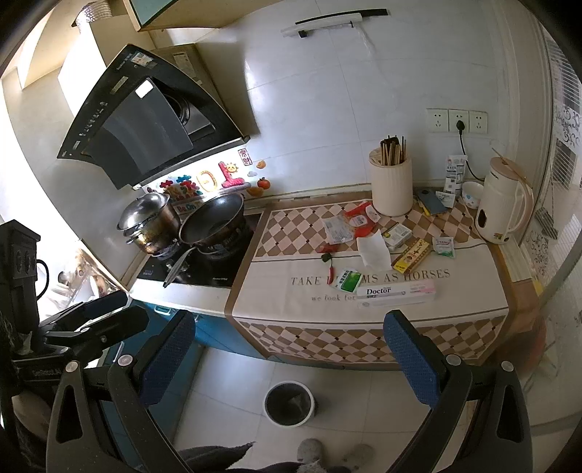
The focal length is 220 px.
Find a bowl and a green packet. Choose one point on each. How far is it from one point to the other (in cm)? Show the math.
Bowl: at (471, 191), depth ~ 59.3 cm
Green packet: at (348, 279), depth ~ 61.8 cm
Offset in the image plane ~ 57.9 cm
Depth offset = 61.8 - 59.3 = 2.5 cm
Distance = sqrt(offset in the image plane**2 + depth offset**2) = sqrt(57.9**2 + 2.5**2) = 58.0 cm
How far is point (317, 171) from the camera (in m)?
0.859
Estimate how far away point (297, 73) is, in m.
0.569
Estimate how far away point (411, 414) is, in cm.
77.8
